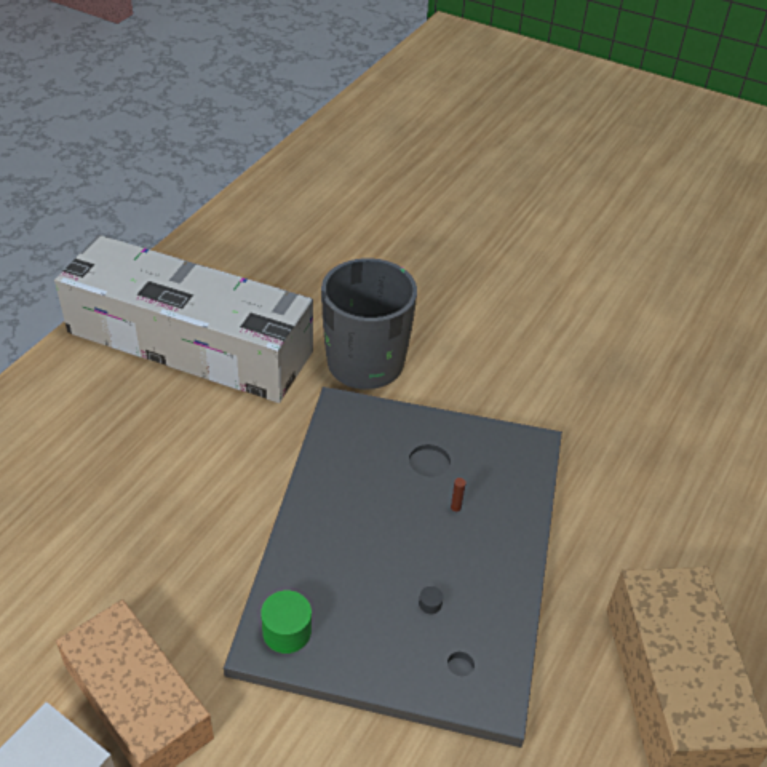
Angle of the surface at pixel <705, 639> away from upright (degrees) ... 90
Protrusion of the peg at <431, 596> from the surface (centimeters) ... 0.7
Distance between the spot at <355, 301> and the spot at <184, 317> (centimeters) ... 10.9
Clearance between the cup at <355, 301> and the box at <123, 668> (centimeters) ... 19.9
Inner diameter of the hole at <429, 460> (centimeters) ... 2.4
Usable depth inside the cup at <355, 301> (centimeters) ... 5.3
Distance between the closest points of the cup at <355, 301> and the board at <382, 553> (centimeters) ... 1.1
